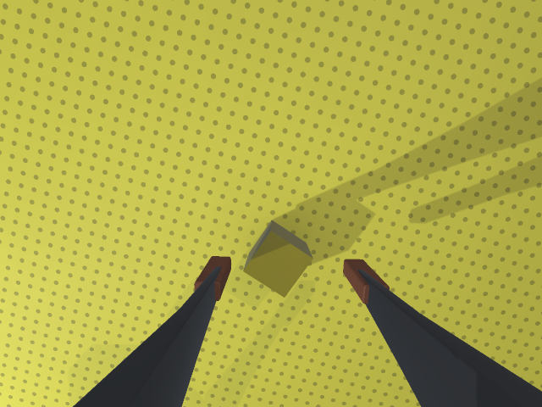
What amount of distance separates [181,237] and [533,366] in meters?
0.264

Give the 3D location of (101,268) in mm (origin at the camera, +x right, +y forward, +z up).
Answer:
(-118, 158, -45)

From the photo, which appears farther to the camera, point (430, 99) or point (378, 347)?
point (378, 347)

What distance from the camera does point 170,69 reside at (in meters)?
0.139

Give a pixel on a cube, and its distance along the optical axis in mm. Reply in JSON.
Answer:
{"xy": [278, 259], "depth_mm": 125}

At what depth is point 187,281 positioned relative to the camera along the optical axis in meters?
0.158

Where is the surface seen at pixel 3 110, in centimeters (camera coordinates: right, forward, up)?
(-16.9, 14.4, 5.9)

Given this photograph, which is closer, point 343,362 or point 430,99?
point 430,99

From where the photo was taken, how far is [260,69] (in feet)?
0.451

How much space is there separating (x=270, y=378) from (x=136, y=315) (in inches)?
4.24

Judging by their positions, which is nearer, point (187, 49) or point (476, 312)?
point (187, 49)

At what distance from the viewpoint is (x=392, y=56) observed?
0.443 feet

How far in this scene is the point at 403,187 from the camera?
14.6 cm

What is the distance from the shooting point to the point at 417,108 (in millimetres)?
139

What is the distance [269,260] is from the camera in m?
0.125

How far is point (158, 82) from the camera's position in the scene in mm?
140

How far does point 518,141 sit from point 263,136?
0.518ft

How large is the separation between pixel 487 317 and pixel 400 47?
0.188 m
